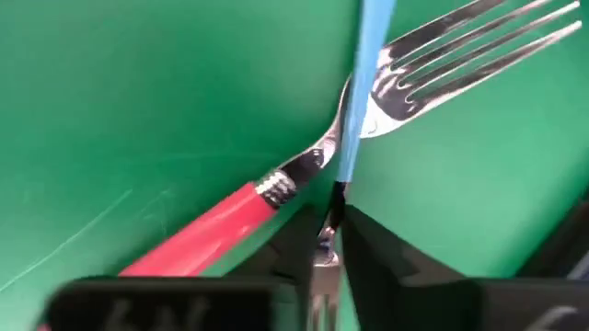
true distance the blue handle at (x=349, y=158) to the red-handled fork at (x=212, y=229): 44 mm
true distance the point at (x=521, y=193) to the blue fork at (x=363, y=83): 85 mm
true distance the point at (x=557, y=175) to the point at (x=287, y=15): 121 mm
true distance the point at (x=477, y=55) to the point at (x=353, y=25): 39 mm
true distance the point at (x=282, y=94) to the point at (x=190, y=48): 25 mm
